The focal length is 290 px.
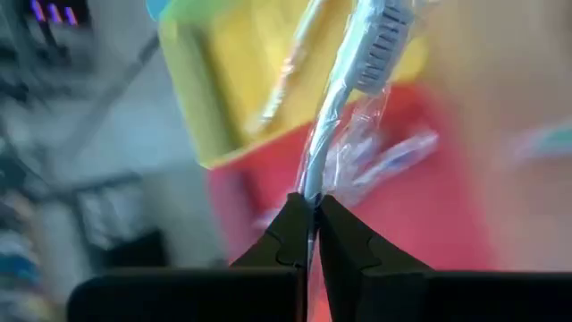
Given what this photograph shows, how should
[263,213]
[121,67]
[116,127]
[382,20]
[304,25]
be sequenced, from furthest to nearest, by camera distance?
[116,127] → [121,67] → [263,213] → [304,25] → [382,20]

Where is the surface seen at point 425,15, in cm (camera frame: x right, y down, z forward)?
(10.5, -11.3, 21.9)

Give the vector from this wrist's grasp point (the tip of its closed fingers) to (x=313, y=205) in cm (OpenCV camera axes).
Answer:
(-0.2, -0.5, -1.3)

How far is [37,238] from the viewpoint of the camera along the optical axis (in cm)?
221.2

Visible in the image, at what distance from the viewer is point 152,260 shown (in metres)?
2.379

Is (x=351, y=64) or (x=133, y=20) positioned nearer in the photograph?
(x=351, y=64)

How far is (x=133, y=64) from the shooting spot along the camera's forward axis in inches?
85.41

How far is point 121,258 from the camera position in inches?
89.27

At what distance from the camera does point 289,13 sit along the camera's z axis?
0.967ft

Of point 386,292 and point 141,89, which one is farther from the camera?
point 141,89

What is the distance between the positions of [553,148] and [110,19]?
111.70 inches

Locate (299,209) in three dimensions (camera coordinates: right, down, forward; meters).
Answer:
(0.004, 0.014, 0.091)

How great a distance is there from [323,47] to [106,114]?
9.575 ft

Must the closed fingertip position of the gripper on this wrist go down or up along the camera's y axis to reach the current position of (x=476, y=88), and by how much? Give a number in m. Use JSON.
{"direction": "up", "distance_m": 0.073}

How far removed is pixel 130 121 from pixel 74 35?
0.988 metres

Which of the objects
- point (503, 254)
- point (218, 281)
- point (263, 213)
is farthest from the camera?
point (263, 213)

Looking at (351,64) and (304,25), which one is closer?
(351,64)

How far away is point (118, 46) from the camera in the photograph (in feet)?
7.416

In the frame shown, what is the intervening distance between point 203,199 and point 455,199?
186.3 centimetres

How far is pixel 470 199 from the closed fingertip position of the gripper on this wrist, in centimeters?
17.3

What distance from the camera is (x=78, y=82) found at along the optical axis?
2.705m

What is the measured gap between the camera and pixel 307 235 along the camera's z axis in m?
0.075

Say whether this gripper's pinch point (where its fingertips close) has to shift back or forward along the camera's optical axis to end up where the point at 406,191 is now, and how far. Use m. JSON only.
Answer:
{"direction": "forward", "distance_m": 0.144}

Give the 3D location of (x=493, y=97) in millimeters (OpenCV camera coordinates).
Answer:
(145, -47, 201)

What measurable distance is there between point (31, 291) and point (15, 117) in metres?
1.700

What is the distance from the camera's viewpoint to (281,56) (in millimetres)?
311

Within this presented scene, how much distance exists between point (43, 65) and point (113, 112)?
26.41 inches
